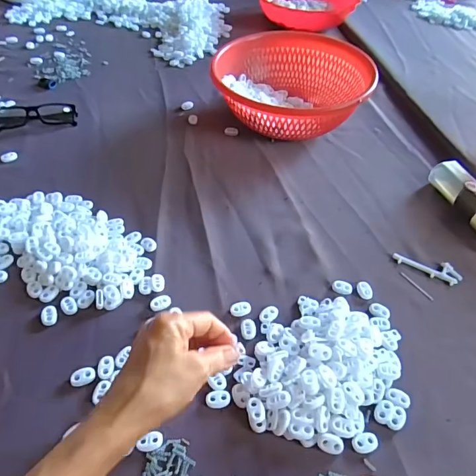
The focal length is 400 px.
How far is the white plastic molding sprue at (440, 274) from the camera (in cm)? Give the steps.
Edges: (394, 253), (462, 280)
Actual span ~ 8.9 cm
Span in pixels = sqrt((462 - 394)**2 + (280 - 253)**2) = 73 px
Distance = focal length * actual span / span in pixels = 400 * 8.9 / 73 = 48.8 cm
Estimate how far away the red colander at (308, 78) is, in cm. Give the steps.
Edges: (210, 71), (377, 84)
Actual span ~ 27.9 cm
Span in pixels = sqrt((377 - 210)**2 + (84 - 71)**2) = 168 px
Distance = focal length * actual span / span in pixels = 400 * 27.9 / 168 = 66.4 cm
